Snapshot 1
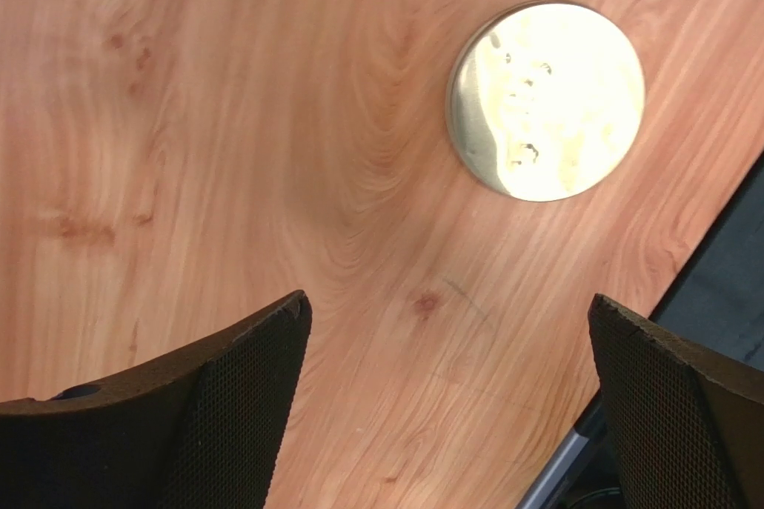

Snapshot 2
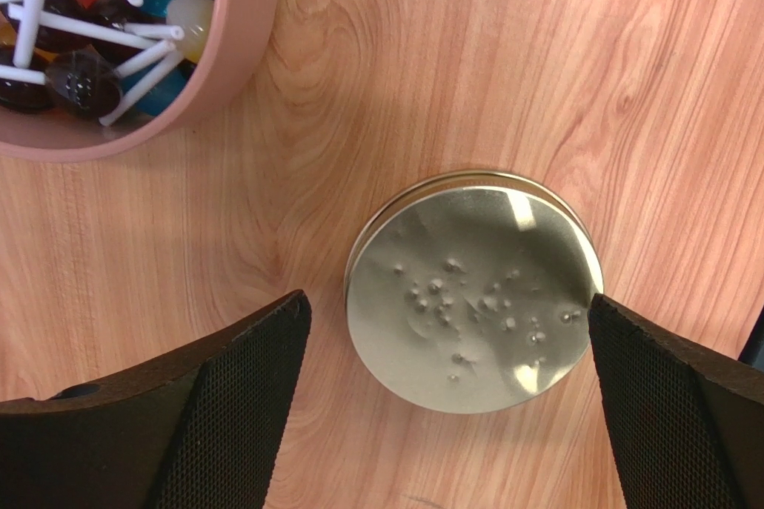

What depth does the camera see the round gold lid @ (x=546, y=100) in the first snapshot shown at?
20.1 cm.

